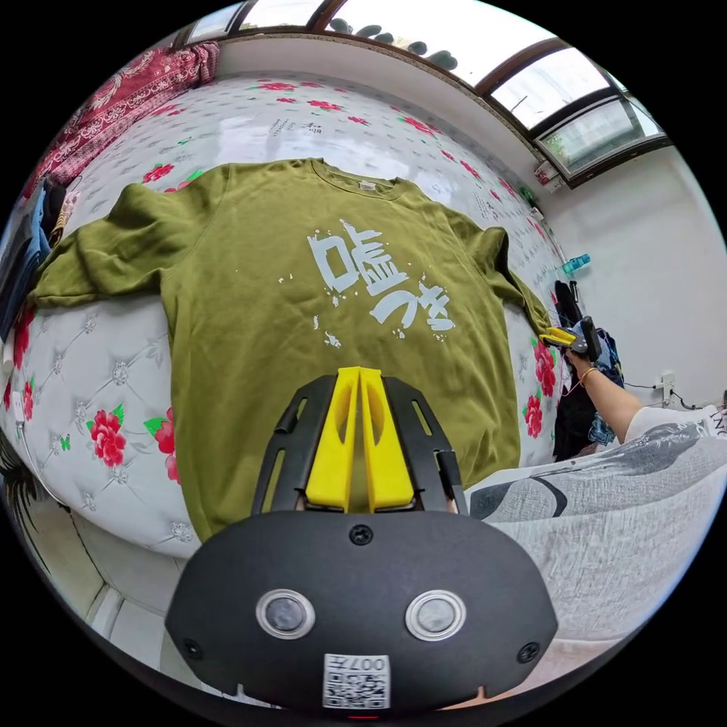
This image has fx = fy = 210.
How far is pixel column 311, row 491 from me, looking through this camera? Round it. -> 6 centimetres.
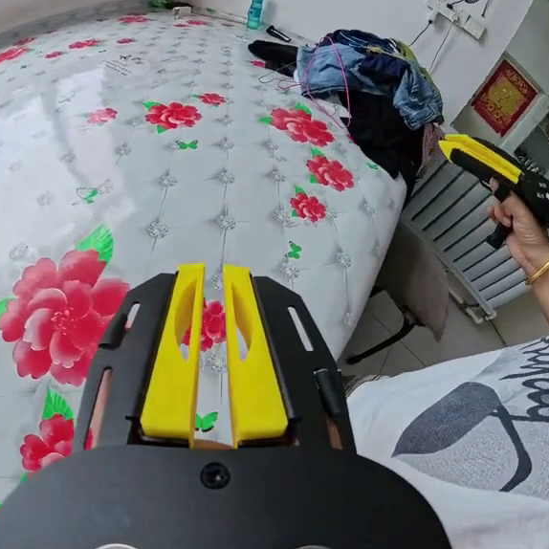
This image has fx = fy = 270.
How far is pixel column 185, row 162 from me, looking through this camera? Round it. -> 49 centimetres.
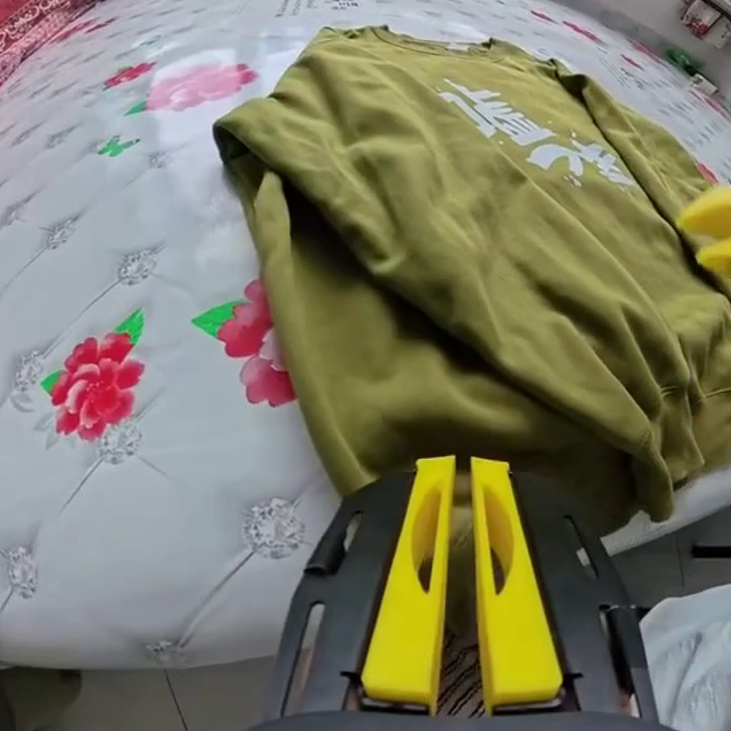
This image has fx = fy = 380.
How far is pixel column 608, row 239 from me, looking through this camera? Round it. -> 31 centimetres.
